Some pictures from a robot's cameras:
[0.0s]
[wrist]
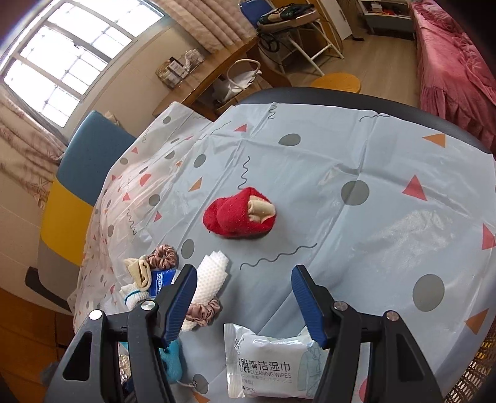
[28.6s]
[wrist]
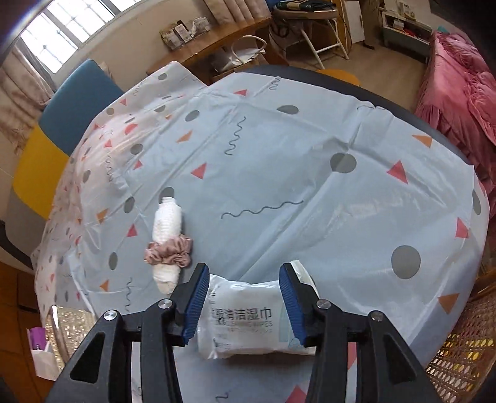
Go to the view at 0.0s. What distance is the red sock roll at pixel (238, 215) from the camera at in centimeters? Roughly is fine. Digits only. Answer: 19
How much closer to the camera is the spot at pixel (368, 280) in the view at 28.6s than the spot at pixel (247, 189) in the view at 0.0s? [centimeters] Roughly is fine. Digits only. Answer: 8
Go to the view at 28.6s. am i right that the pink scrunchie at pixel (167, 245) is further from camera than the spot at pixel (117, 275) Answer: No.
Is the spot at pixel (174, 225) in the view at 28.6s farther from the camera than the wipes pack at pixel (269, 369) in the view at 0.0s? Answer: Yes.
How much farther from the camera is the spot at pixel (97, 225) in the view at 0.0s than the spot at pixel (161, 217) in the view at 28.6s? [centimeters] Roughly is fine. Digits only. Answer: 43
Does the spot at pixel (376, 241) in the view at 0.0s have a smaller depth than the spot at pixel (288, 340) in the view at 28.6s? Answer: No.
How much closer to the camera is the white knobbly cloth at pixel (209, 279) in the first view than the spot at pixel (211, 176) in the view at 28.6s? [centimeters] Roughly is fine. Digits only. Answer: 5
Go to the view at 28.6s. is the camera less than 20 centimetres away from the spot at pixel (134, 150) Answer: No.
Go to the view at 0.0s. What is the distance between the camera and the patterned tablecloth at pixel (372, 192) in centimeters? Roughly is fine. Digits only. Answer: 15
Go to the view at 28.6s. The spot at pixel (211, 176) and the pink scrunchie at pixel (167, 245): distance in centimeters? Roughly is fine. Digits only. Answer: 11
